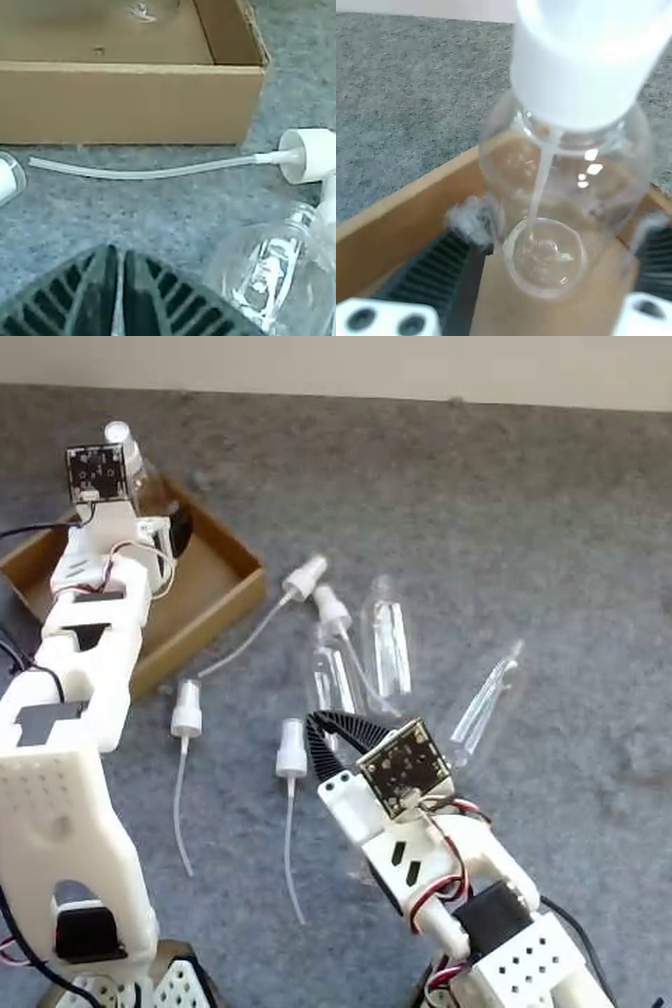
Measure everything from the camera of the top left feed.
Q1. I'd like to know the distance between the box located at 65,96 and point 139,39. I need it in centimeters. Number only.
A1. 9.5

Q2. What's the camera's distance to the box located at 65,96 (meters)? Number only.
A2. 0.255

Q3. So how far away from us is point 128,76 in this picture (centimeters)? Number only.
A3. 25.1

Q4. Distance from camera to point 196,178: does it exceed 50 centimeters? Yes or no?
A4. No.

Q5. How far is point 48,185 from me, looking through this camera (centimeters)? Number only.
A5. 26.2

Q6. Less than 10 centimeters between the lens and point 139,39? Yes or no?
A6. No.

